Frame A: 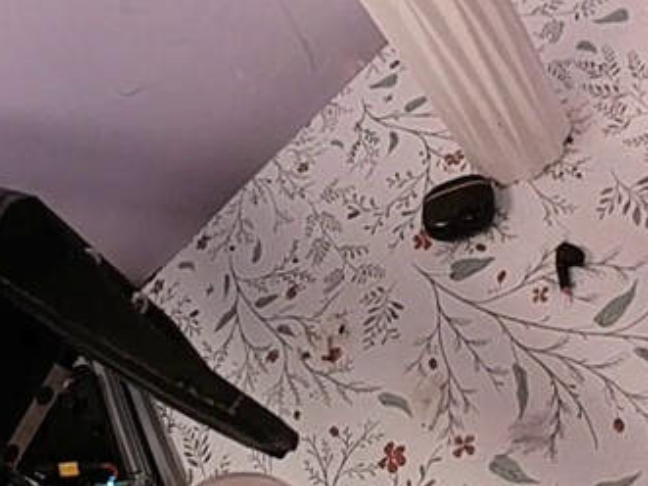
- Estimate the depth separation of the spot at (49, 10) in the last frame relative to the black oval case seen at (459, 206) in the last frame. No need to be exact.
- 12 cm
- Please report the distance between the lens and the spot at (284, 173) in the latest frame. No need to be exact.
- 64 cm
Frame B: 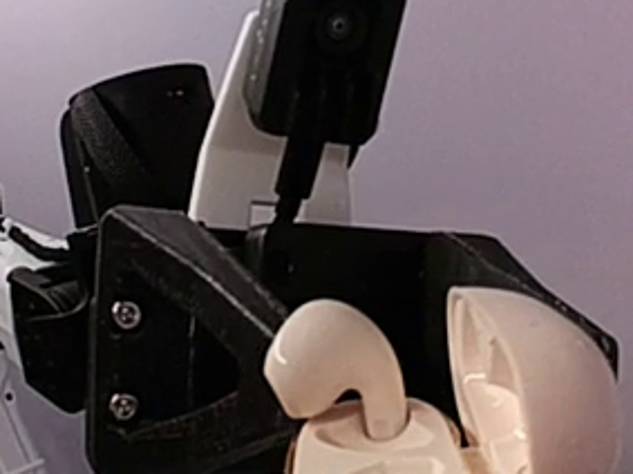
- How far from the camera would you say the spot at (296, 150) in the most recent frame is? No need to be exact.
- 21 cm
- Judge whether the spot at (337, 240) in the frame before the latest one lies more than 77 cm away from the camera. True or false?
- False
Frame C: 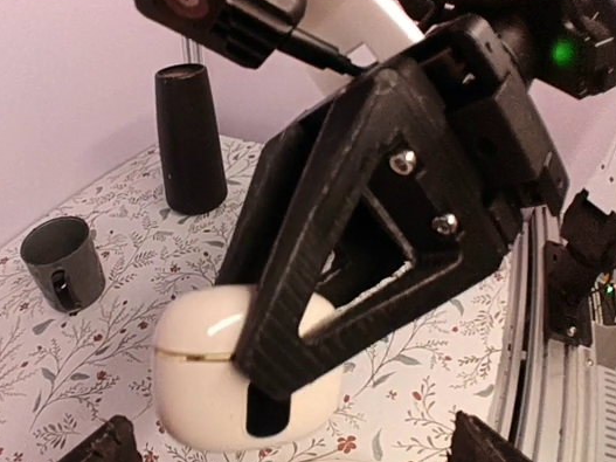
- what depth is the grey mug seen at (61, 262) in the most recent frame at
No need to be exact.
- 37 cm
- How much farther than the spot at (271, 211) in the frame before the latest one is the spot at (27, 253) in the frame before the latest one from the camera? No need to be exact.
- 16 cm
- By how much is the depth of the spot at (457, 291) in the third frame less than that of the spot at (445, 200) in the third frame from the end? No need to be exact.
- 35 cm
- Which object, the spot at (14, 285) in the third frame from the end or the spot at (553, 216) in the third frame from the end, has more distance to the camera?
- The spot at (553, 216) in the third frame from the end
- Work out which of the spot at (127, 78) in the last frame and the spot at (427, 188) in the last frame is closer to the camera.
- The spot at (427, 188) in the last frame
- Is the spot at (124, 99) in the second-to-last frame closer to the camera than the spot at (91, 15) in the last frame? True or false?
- True
